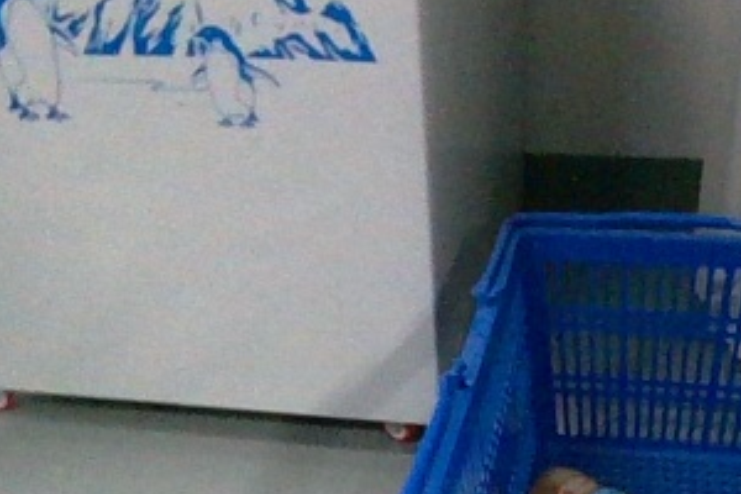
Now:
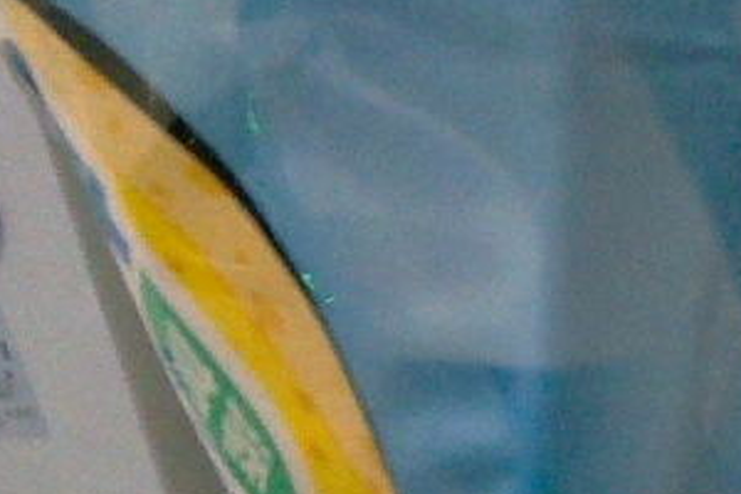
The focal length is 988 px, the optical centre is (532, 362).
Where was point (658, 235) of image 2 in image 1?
out of view
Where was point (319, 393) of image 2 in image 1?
out of view
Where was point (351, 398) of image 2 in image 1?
out of view
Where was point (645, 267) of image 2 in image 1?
out of view
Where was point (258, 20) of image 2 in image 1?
out of view
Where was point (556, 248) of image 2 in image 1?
out of view
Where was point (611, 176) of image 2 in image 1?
out of view
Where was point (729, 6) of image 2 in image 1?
out of view
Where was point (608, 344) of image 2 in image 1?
out of view
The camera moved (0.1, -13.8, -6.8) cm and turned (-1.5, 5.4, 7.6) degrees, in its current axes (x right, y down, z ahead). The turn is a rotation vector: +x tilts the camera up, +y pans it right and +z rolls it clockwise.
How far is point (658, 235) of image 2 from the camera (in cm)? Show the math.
Same point in image 1: out of view, so can't triangulate
Depth by eye ≈ 6.0 cm
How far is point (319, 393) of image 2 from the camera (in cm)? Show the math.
Same point in image 1: out of view, so can't triangulate
Depth by eye ≈ 6.6 cm
